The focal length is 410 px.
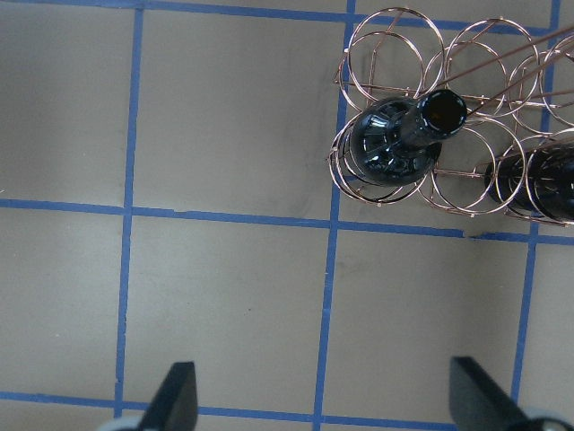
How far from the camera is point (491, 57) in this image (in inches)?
18.87

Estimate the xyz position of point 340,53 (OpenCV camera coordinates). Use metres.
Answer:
(0.055, -0.184, 0.479)

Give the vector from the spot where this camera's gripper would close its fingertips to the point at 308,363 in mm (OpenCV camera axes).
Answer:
(9, 122, 344)

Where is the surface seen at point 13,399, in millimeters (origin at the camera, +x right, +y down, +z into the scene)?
(-346, 231, 509)

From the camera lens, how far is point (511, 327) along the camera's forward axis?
19.63 inches

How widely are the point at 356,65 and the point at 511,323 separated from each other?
36.0 cm

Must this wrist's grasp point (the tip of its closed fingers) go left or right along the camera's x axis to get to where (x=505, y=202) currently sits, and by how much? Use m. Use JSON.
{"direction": "right", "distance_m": 0.186}

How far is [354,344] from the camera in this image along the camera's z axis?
50.1 cm

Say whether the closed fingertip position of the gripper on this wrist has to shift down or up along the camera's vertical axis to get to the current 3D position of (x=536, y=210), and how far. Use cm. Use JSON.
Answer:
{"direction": "up", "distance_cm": 6.2}

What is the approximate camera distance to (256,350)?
19.79 inches

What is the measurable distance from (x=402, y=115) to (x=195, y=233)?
0.293m

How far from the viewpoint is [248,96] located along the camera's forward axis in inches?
19.00

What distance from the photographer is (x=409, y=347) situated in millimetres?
501

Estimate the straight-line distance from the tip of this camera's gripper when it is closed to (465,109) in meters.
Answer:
0.163

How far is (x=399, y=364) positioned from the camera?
503mm

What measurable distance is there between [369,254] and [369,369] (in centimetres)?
14.1

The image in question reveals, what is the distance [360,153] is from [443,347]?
0.302m

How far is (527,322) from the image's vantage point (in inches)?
19.62

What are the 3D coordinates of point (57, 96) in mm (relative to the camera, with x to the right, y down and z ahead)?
(-274, -136, 483)

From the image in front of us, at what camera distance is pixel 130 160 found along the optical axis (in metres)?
0.488

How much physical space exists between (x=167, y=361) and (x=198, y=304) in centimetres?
8.1

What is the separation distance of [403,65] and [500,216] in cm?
21.2
